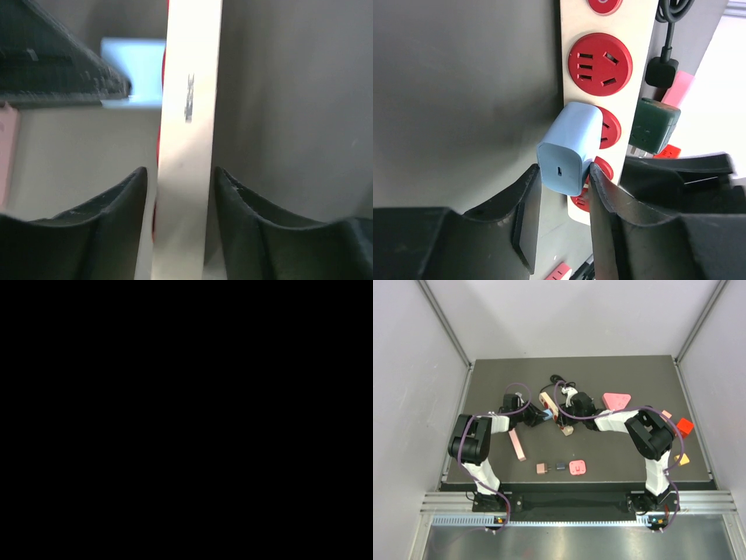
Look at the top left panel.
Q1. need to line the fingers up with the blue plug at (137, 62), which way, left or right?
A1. Left for the blue plug at (137, 62).

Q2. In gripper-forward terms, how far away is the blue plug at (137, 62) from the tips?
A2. 49 mm ahead.

